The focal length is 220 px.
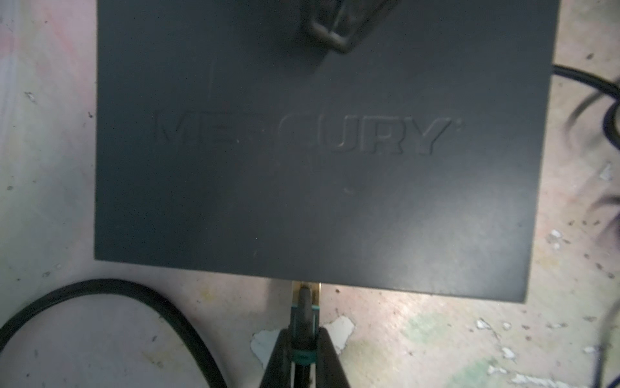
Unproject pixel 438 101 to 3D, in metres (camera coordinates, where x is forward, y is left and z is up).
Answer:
(0.071, -0.045, 0.034)

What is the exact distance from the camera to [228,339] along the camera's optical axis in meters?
0.11

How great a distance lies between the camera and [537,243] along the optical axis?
9.4 centimetres

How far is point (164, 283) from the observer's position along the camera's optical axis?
0.11 m

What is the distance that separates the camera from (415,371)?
10.0 cm

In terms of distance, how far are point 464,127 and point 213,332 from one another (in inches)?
5.25

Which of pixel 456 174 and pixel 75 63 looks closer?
pixel 456 174

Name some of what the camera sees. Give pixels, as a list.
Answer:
- round rubber cable (100, 287)
- small cable plug (304, 312)

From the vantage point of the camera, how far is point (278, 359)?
2.97 inches

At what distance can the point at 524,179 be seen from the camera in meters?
0.07

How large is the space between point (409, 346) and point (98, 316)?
6.30 inches

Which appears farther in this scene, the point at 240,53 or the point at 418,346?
the point at 418,346

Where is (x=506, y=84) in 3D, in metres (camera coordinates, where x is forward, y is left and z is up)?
(0.070, -0.066, 0.038)

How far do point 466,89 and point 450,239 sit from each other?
46mm

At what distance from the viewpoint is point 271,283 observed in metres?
0.10

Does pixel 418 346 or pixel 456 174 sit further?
pixel 418 346

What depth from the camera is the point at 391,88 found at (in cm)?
7.2
